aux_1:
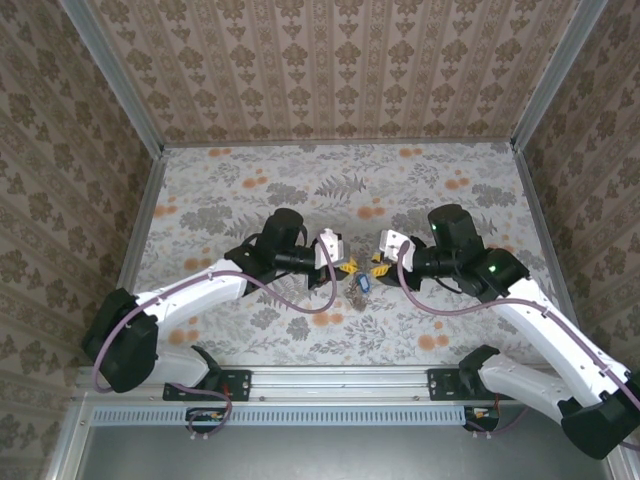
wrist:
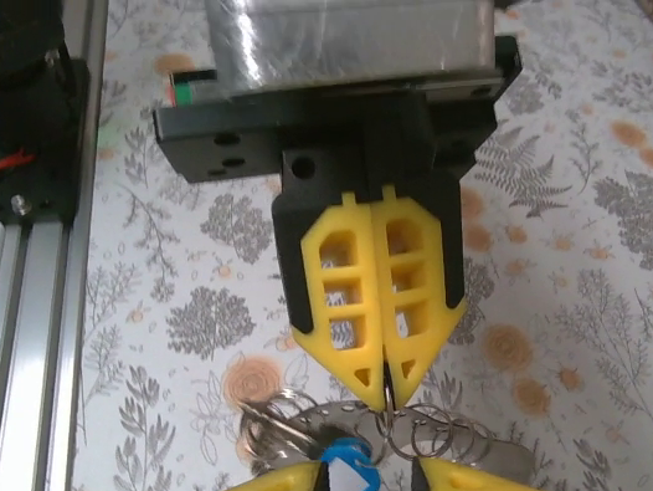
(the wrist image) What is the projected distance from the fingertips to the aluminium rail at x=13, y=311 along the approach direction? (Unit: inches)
Approximately 9.5 inches
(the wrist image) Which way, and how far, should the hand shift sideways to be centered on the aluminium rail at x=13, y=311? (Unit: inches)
Left 9.9 inches
